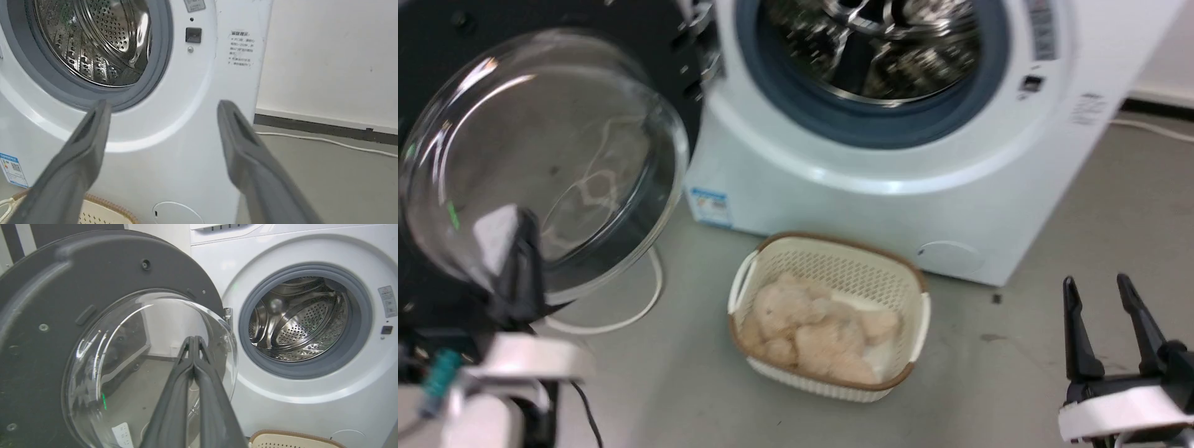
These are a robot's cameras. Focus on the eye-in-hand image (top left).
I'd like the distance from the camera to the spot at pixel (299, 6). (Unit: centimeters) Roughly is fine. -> 81 cm or so.
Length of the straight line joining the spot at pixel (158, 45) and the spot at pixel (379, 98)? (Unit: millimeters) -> Around 802 mm.
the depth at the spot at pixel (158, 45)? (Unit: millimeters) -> I'd say 392 mm.
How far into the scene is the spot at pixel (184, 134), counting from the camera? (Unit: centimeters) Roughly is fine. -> It's about 45 cm away.
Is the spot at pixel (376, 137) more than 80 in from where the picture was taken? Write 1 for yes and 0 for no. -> 0
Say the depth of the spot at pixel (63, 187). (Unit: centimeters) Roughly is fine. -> Roughly 7 cm.
